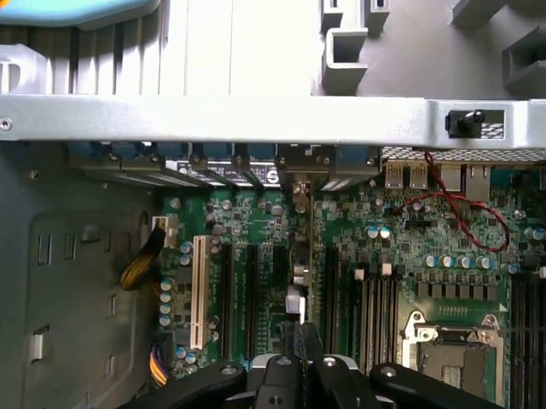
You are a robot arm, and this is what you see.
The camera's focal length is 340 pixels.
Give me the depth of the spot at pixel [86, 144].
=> roughly 146 mm
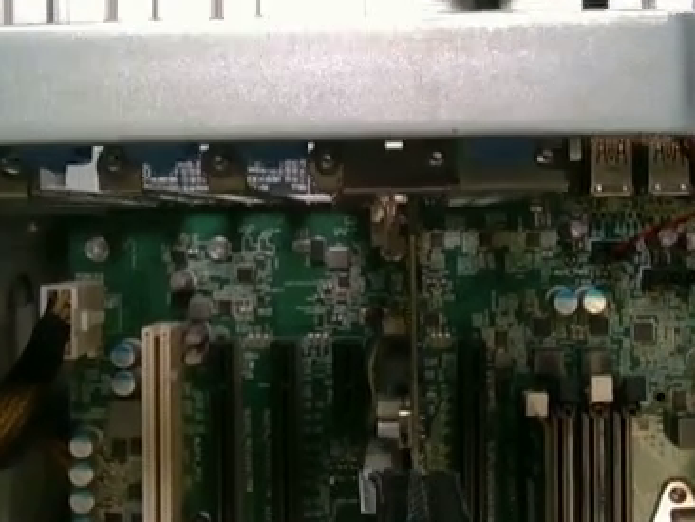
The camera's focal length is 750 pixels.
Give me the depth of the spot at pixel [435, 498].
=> roughly 135 mm
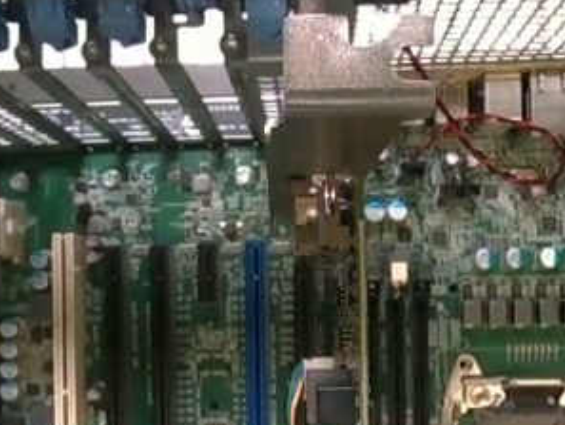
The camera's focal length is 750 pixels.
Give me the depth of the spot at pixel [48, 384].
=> roughly 322 mm
